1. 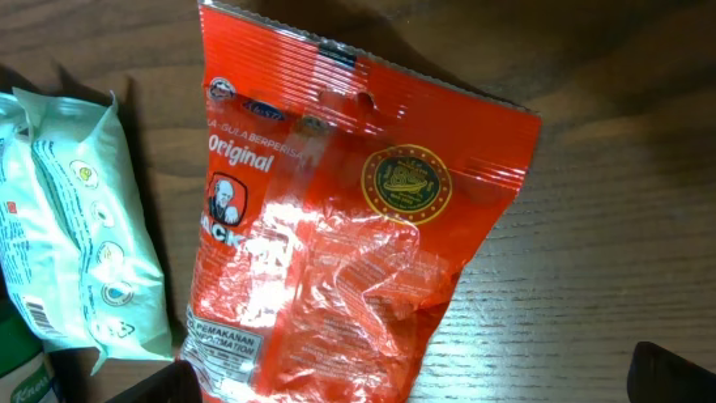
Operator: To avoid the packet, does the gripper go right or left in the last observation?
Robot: right
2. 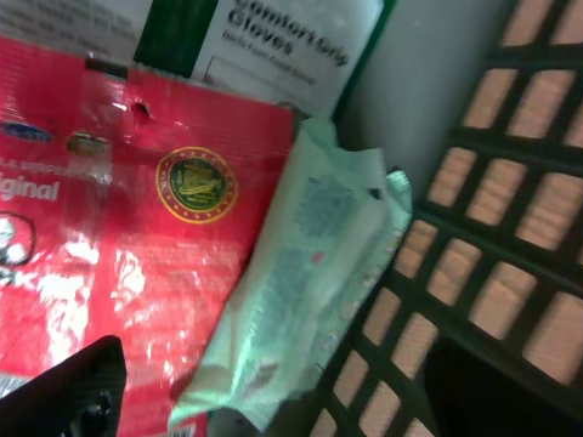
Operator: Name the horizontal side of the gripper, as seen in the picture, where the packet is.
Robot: left
